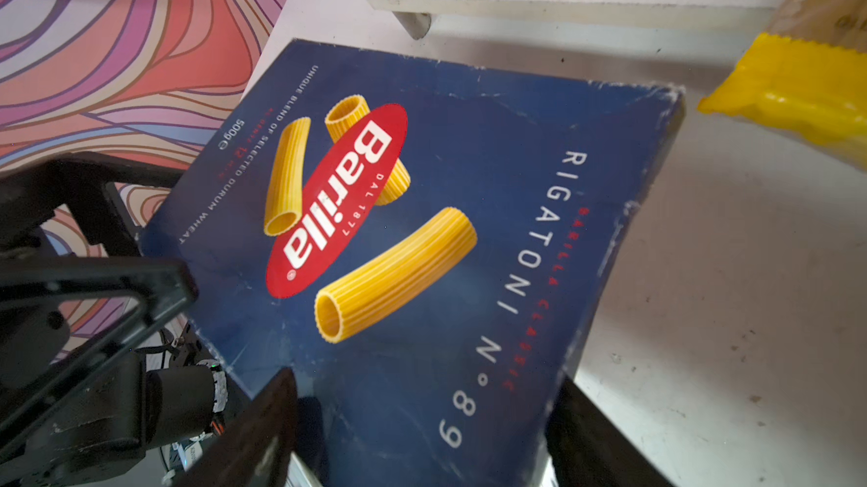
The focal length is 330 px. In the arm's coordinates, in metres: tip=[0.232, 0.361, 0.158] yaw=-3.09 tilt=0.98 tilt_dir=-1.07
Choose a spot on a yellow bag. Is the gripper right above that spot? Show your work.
Yellow bag: at (782, 78)
Going straight down, the gripper lands at: (409, 384)
Gap right in the image: about 0.114 m
Gap up in the image: about 0.085 m
Image right, in the arm's axes = (cos(yaw), sin(yaw)) = (cos(-3.09), sin(-3.09)) = (-0.999, -0.052)
Image up, in the arm's axes = (-sin(yaw), cos(yaw)) = (0.052, -0.999)
Move = gap right * image right + gap up * image up = 0.114 * (-0.999, -0.052) + 0.085 * (0.052, -0.999) = (-0.109, -0.091) m
Target = tip + move = (0.232, 0.361) + (-0.109, -0.091) = (0.123, 0.270) m
Distance to move = sqrt((-0.109)^2 + (-0.091)^2) = 0.142 m
Lined up (within 0.02 m)? 0.142 >= 0.02, so no
